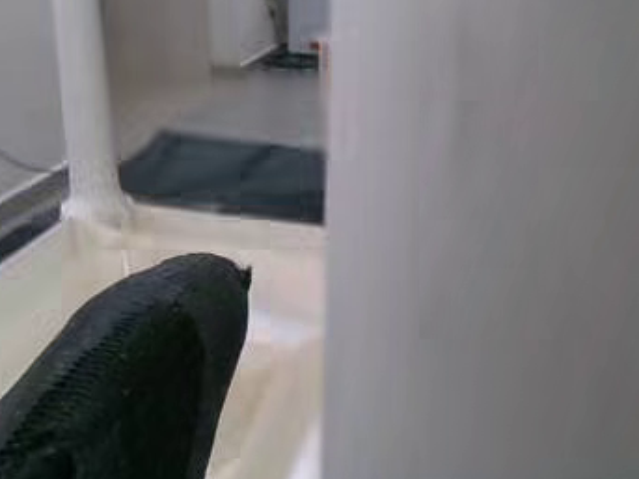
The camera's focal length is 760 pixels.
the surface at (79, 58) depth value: 583 millimetres.
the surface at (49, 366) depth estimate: 75 millimetres.
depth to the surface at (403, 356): 68 millimetres.
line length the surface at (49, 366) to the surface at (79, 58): 551 millimetres.
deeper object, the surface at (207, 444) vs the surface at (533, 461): The surface at (207, 444).
